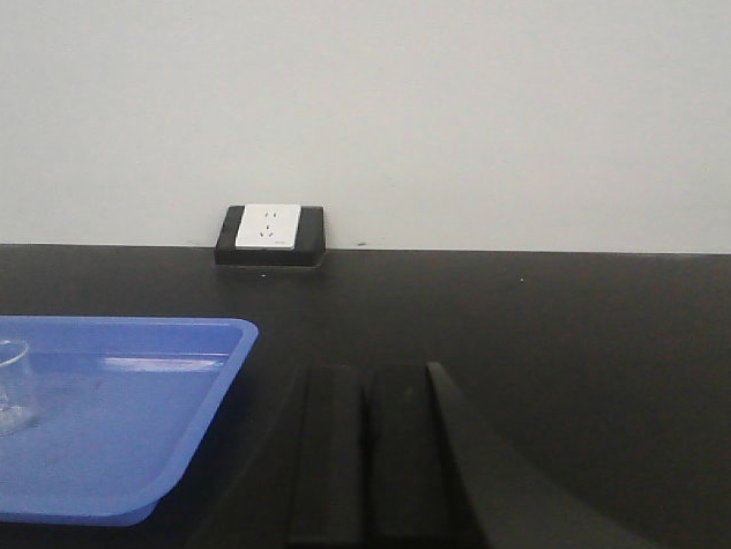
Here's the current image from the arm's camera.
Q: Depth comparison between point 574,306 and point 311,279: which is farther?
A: point 311,279
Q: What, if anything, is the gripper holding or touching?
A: It is holding nothing.
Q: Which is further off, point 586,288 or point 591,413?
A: point 586,288
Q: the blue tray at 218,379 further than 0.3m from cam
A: Yes
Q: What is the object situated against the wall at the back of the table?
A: A power outlet box
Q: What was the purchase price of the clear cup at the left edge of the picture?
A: The price of the cup cannot be determined from the photo.
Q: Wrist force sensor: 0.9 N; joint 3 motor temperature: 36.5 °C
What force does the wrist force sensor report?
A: 0.9 N
